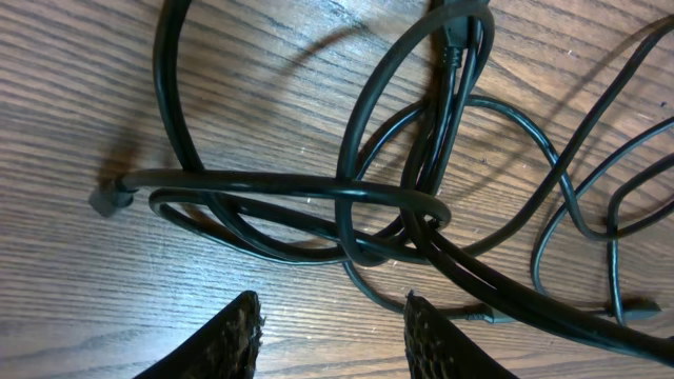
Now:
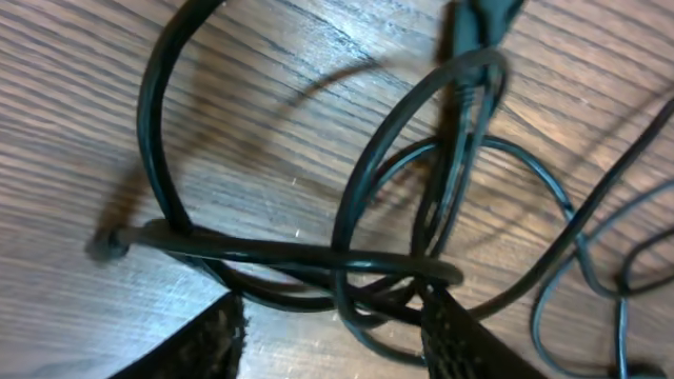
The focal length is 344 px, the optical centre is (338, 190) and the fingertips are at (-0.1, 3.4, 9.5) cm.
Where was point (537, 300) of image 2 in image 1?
[537, 247]
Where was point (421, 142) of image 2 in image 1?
[414, 105]
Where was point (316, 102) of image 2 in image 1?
[317, 73]
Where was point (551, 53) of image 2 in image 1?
[536, 7]
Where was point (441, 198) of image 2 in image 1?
[432, 147]
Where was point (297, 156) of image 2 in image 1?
[303, 126]
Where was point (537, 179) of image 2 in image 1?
[523, 130]
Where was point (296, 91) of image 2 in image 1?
[296, 63]
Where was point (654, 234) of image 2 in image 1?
[641, 173]
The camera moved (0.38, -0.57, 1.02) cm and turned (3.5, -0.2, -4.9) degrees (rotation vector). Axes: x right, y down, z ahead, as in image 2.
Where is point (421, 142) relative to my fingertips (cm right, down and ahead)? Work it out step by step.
In image 1: (414, 105)
Lens distortion: small
With the camera's turn undone = (414, 105) rotated by (-3.5, 0.2, 4.9) degrees = (420, 134)
Parallax in y = 134 - 142 = -8 px, too small to triangulate
Depth: about 14.0 cm
Right of the camera = (x - centre x) * depth / focal length = (421 - 338) * 14.0 / 344 = 3.4 cm
Down from the camera = (y - centre y) * depth / focal length = (142 - 190) * 14.0 / 344 = -2.0 cm
From the fingertips = (right, down, depth) - fingertips = (3.4, -2.0, 14.0) - (-0.1, 3.4, 9.5) = (3.5, -5.4, 4.5) cm
Would the fingertips close on that exact spot? no
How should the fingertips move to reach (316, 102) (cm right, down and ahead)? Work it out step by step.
In image 1: (317, 73)
Lens distortion: small
With the camera's turn undone = (317, 73) rotated by (-3.5, 0.2, 4.9) degrees = (328, 95)
Parallax in x = 328 - 316 = 12 px
Pixels from centre = 328 - 338 = -10 px
Depth = (focal length * move right - pixels from centre * move ahead) / parallax = (344 * 0.38 - (-10) * 1.02) / 12 = (130.72 - (-10.2)) / 12 = 140.92 / 12 = 11.7 cm
Right of the camera = (x - centre x) * depth / focal length = (316 - 338) * 11.7 / 344 = -0.7 cm
Down from the camera = (y - centre y) * depth / focal length = (102 - 190) * 11.7 / 344 = -3.0 cm
From the fingertips = (right, down, depth) - fingertips = (-0.7, -3.0, 11.7) - (-0.1, 3.4, 9.5) = (-0.6, -6.4, 2.2) cm
Would the fingertips close on that exact spot? no
